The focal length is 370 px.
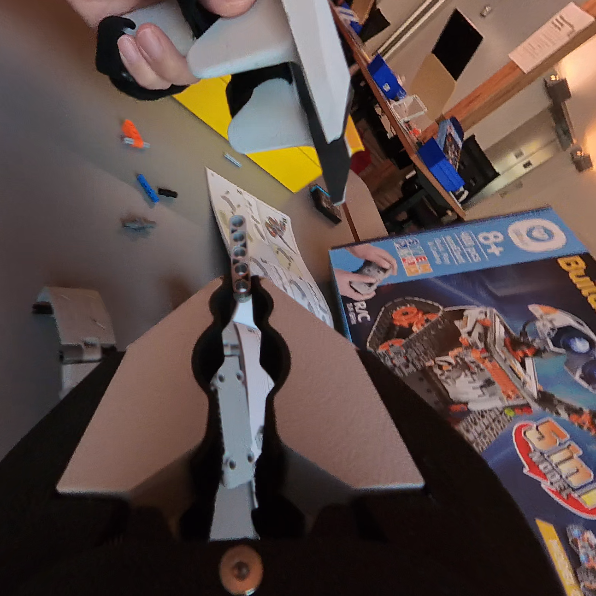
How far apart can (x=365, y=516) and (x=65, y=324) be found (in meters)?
0.143

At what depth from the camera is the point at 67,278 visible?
0.623 feet

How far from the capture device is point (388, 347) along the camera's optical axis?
33.3 centimetres

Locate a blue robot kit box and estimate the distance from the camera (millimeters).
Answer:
[523,372], 309 millimeters

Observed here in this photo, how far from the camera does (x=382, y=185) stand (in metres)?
3.757

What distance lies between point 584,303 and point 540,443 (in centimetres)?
13.3

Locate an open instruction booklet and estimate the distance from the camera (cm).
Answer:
(264, 242), 36.9 cm

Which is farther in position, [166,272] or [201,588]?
[166,272]

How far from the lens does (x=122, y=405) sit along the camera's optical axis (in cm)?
7.5

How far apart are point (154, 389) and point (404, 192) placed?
3.479 metres

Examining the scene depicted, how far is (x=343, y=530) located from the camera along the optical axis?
0.058 m

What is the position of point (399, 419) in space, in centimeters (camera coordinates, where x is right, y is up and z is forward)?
(2.0, -2.5, 7.9)

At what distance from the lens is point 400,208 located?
2.570m

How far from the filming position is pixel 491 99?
3267 millimetres

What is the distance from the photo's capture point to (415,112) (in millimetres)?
2523

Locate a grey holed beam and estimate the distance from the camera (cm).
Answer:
(238, 247), 15.2 cm

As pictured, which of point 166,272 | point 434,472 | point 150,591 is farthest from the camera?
point 166,272

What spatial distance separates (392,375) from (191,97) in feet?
1.316

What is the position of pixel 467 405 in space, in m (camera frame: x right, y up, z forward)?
(0.123, -0.082, 0.296)
